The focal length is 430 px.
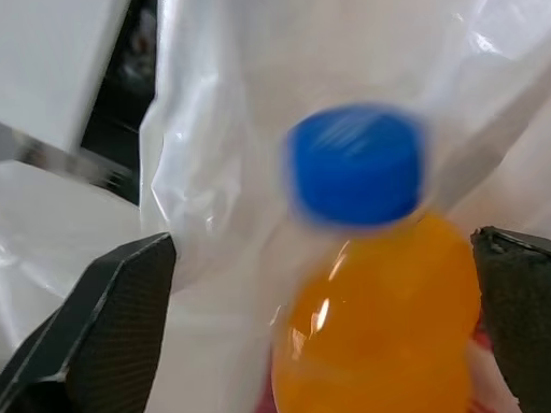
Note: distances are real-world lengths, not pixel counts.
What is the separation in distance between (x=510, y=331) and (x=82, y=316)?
0.080 meters

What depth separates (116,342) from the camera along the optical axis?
0.230ft

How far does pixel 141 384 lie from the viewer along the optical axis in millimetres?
80

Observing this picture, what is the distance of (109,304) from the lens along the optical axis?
0.068m

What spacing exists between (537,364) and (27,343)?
0.086m

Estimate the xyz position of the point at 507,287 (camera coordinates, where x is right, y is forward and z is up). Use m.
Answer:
(0.047, 0.085, -0.017)

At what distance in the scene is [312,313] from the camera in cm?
10.8

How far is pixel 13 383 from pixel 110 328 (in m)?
0.014

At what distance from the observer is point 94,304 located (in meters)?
0.067

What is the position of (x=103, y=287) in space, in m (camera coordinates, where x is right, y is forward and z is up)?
(-0.028, 0.070, -0.013)

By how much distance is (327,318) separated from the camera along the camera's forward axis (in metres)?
0.107

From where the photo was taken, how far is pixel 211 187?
0.108 meters

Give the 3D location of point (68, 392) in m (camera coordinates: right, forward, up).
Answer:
(-0.028, 0.059, -0.026)

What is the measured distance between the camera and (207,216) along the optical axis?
0.354ft

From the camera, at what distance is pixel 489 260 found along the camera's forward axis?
0.092m
